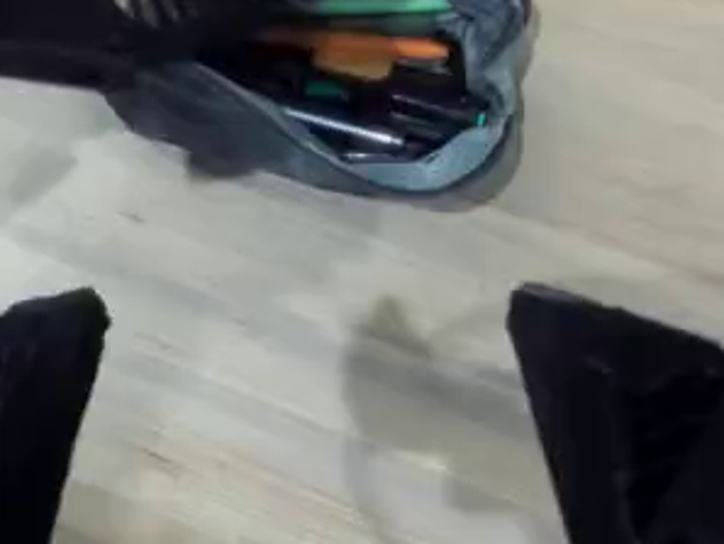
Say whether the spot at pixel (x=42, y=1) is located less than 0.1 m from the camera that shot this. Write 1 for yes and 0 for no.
0
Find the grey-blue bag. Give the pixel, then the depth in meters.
(x=369, y=67), 0.46 m
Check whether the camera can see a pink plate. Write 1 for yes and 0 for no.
0
